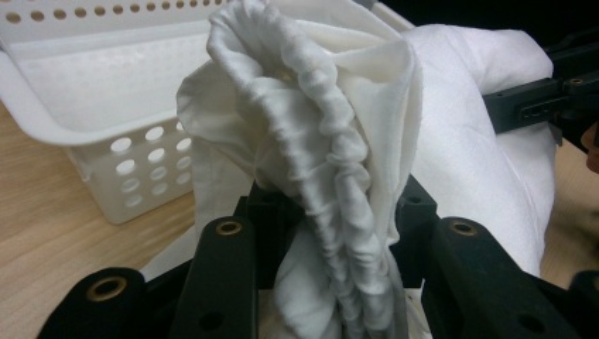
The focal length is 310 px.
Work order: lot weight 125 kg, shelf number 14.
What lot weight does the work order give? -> The work order gives a lot weight of 125 kg.
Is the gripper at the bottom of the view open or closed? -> Closed on the fabric
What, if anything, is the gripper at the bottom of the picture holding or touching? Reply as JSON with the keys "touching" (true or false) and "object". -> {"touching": true, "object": "white fabric with a gathered edge"}
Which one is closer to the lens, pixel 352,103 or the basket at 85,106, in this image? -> pixel 352,103
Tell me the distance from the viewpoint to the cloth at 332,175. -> approximately 2.8 in
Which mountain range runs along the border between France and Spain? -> The Pyrenees run along the border between France and Spain.
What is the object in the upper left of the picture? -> It is a white plastic basket with round holes in its sides.
